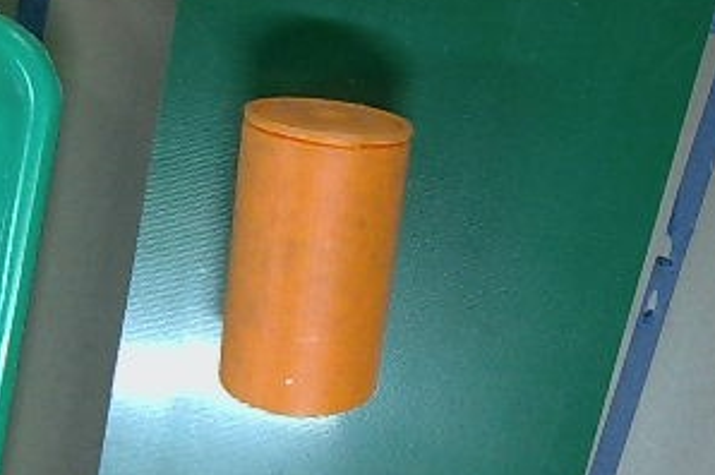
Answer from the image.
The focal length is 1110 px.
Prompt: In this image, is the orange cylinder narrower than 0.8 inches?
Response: no

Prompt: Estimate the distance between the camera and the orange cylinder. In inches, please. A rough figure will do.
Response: 11 inches

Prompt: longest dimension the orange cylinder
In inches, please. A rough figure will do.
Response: 3 inches

